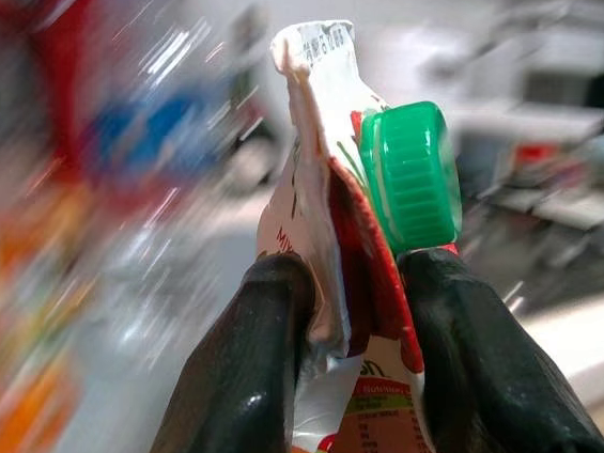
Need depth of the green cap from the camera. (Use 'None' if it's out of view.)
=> about 74 millimetres
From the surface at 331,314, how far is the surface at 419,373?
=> about 17 millimetres
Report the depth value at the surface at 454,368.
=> about 60 millimetres
